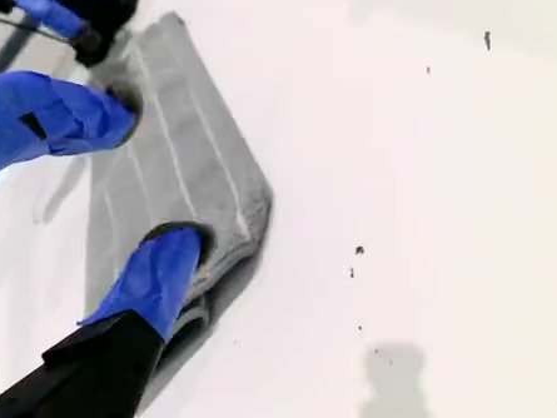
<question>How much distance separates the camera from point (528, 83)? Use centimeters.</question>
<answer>17.8</answer>
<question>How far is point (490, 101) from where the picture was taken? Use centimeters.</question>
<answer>18.7</answer>
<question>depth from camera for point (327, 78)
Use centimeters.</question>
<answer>25.2</answer>
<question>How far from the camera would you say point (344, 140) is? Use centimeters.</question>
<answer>23.0</answer>
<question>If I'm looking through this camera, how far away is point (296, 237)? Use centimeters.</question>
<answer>23.5</answer>
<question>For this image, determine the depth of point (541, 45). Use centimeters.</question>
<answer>17.8</answer>
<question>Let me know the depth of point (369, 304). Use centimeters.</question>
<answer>19.8</answer>
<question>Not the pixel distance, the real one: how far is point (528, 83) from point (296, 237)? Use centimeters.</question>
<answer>10.3</answer>
